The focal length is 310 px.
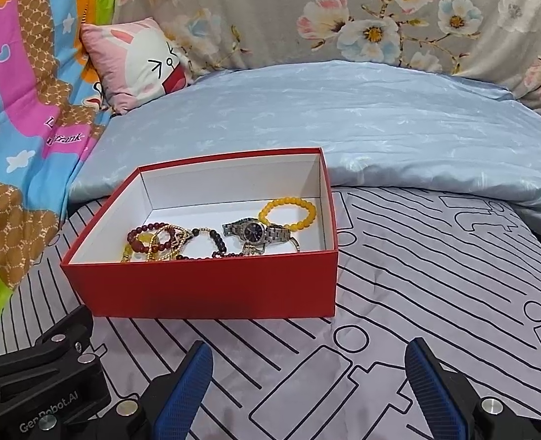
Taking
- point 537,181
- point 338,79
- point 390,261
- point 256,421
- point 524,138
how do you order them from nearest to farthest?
point 256,421 < point 390,261 < point 537,181 < point 524,138 < point 338,79

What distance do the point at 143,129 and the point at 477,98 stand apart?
0.975m

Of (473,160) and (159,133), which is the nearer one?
(473,160)

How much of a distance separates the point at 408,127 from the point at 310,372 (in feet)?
1.513

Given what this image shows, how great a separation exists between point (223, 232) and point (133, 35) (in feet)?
2.853

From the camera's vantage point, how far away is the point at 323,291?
208 millimetres

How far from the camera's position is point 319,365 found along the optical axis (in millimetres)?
190

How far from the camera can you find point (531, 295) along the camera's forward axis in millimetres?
202

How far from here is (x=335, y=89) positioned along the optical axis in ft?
2.494

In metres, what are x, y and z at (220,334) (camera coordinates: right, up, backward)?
(-0.040, -0.086, -0.222)

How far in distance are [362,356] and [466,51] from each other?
1157mm

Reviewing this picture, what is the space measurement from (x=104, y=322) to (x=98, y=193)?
259mm

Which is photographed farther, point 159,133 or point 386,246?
point 159,133

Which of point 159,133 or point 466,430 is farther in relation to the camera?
point 159,133

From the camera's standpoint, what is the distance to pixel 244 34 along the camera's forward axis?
0.966m

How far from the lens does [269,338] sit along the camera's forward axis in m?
0.214

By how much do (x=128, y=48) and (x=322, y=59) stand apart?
2.187ft

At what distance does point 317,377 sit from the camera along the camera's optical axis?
0.601 ft

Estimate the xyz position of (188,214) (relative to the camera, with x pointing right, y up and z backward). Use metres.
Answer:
(-0.101, 0.009, -0.372)

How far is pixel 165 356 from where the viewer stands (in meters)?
0.209

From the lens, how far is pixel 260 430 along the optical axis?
0.516 ft

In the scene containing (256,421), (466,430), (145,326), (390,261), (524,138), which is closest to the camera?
(466,430)

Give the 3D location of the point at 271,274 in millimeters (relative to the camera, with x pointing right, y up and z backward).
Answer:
(1, -36, -201)
